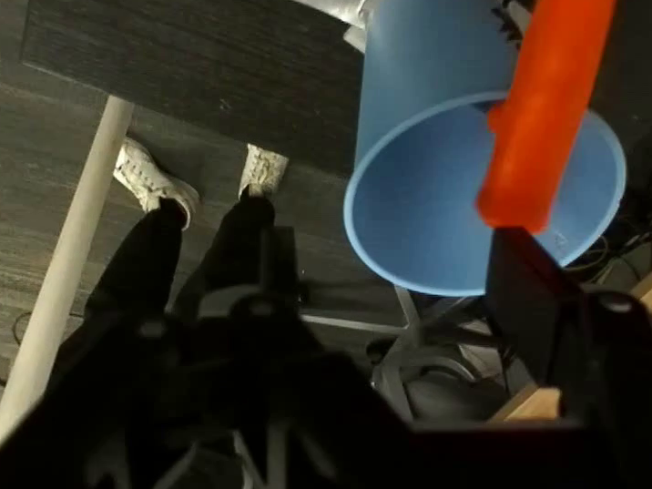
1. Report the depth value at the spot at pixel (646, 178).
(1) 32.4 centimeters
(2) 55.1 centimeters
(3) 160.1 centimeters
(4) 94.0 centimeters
3
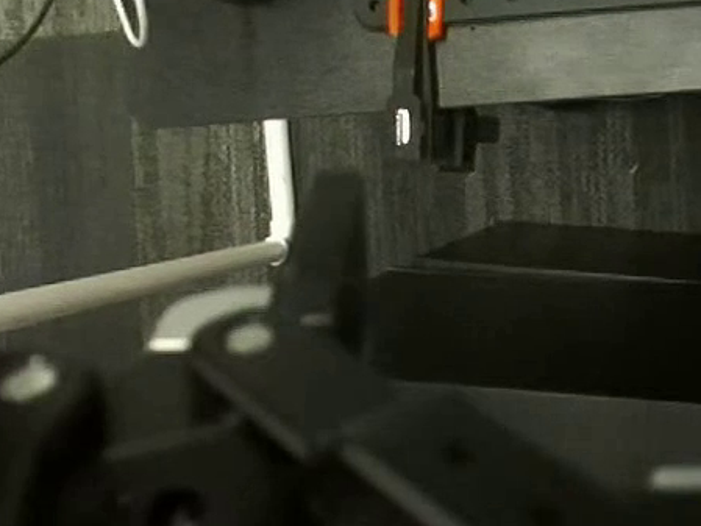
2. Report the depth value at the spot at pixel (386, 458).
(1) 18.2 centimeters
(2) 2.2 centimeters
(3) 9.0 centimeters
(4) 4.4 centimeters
3
